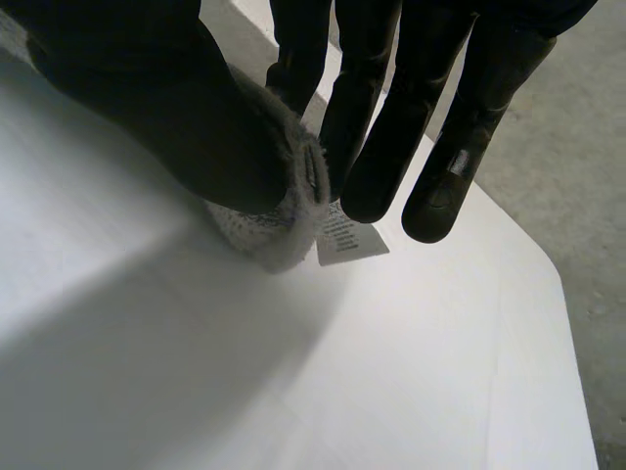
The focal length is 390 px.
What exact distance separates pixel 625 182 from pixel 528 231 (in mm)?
145

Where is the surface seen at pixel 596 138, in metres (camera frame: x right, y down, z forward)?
(0.405, -0.132, 0.540)

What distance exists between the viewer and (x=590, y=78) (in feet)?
1.685

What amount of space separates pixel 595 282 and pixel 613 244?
73 mm

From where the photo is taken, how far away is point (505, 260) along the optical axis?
47.8 cm

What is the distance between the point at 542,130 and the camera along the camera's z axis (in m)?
0.562

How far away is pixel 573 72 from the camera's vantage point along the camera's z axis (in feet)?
1.700

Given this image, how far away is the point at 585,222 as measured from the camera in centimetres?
59.5

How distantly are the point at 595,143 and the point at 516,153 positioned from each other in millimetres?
99

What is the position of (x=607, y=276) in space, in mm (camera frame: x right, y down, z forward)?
(481, 72, 616)

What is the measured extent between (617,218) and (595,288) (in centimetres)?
12.7

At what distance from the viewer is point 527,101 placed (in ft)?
1.819

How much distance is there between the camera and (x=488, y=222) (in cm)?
52.6

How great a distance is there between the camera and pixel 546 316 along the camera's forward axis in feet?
1.483

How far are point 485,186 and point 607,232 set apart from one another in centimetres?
19.2

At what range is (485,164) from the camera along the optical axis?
61.4 centimetres

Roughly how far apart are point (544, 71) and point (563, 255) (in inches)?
11.59

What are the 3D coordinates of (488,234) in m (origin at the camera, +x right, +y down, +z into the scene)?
(0.232, 0.003, 0.497)
